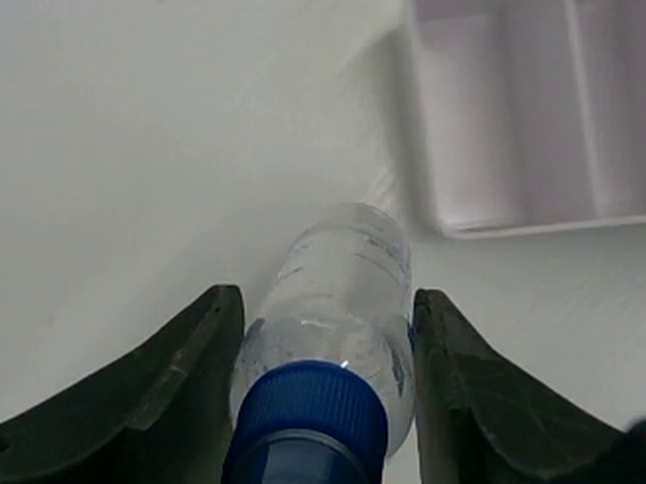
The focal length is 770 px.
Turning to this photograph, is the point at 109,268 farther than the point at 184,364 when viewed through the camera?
Yes

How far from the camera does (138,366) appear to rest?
0.340 ft

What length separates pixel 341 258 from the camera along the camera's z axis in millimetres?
156

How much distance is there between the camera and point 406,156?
32.3 cm

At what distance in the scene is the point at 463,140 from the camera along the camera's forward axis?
1.040 ft

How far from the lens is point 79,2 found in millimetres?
325

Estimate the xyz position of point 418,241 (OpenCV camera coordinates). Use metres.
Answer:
(0.040, -0.001, 0.323)

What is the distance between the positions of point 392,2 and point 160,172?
0.121 meters

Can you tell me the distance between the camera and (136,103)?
12.83 inches

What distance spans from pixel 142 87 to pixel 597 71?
19.1 centimetres

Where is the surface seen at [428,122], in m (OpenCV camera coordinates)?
(0.043, -0.049, 0.312)

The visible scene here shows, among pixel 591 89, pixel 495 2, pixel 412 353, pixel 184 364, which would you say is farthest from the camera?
pixel 591 89

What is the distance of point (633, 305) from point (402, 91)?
0.438ft

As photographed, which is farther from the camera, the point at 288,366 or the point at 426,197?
the point at 426,197

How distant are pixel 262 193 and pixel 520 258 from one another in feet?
0.368

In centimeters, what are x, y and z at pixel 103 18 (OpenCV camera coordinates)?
(-9.3, -9.5, 32.5)

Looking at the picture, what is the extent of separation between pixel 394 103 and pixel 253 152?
0.207 ft

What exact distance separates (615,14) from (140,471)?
293mm

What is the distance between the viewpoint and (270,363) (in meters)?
0.119

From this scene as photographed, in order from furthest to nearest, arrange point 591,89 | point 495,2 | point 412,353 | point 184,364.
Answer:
point 591,89 → point 495,2 → point 412,353 → point 184,364

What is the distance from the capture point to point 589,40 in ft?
1.029

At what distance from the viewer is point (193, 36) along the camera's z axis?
324 mm

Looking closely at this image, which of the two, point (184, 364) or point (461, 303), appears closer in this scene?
point (184, 364)
